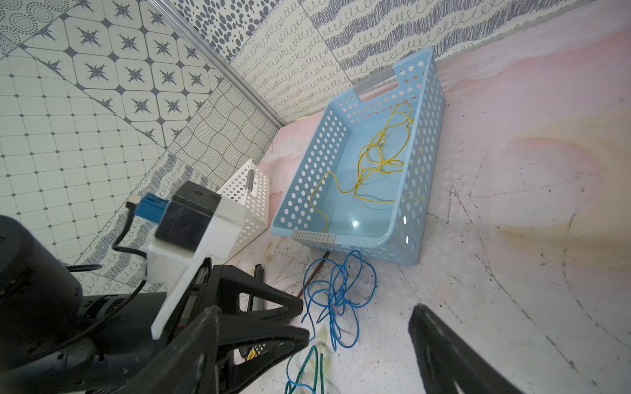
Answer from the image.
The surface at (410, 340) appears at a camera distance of 22 centimetres.
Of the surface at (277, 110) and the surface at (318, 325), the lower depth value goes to the surface at (318, 325).
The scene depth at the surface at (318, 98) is 70 centimetres.
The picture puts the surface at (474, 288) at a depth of 21 centimetres.
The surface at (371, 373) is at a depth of 23 centimetres.
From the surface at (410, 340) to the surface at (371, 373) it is 5 centimetres.
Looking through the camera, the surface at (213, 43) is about 71 centimetres away.
